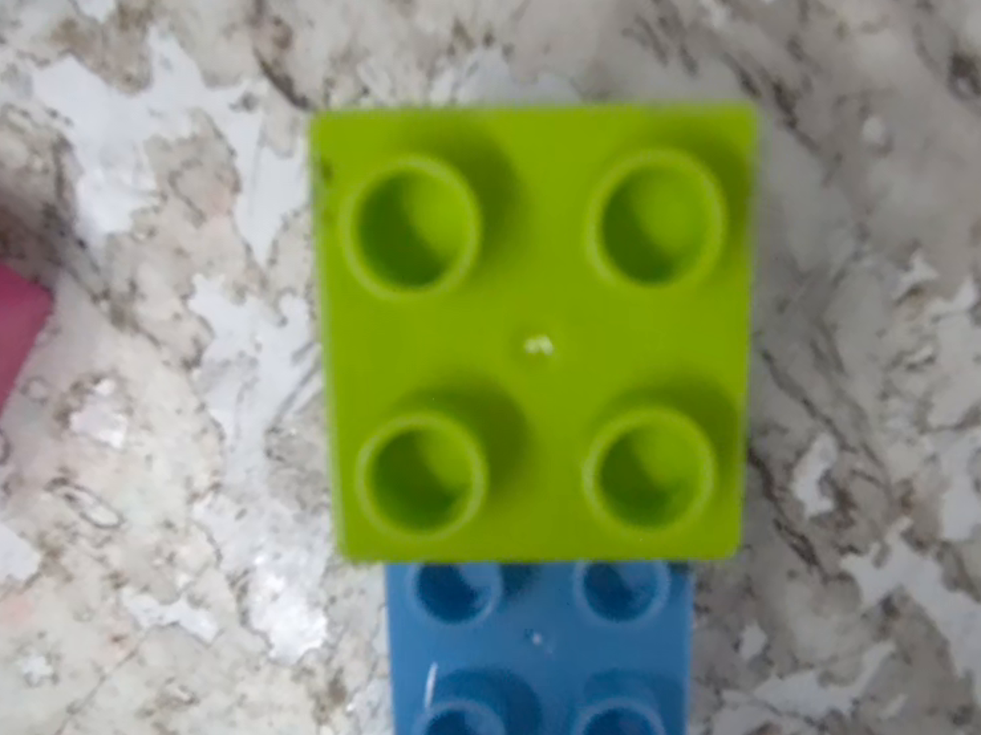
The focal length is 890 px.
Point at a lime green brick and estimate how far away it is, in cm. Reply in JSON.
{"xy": [534, 246], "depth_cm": 6.9}
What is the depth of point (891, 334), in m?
0.103
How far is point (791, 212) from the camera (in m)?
0.100
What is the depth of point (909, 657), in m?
0.113
